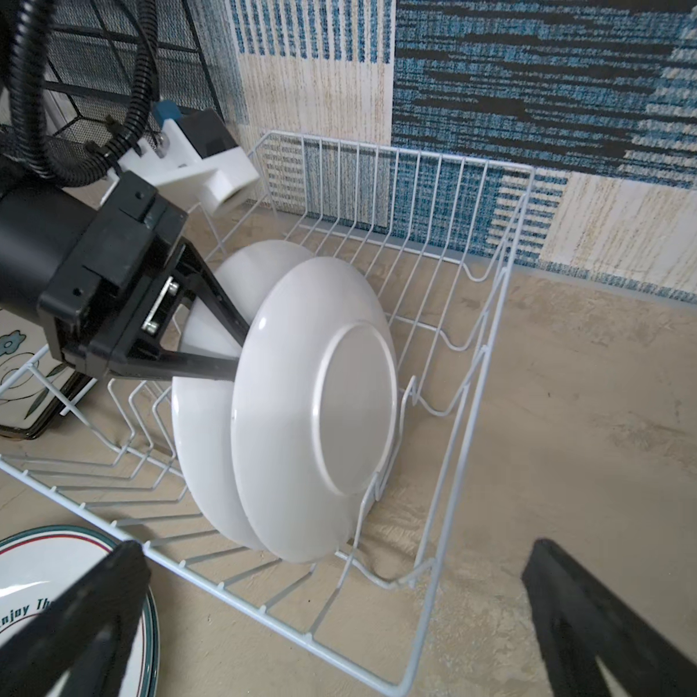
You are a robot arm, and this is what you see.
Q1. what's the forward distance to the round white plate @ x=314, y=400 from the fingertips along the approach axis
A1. 13.5 cm

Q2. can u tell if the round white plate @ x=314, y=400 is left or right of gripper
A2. Left

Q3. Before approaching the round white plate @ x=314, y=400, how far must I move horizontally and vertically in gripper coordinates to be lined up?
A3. Left by 1.1 cm, then down by 4.7 cm

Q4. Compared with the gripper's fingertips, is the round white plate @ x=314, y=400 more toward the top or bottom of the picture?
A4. Top

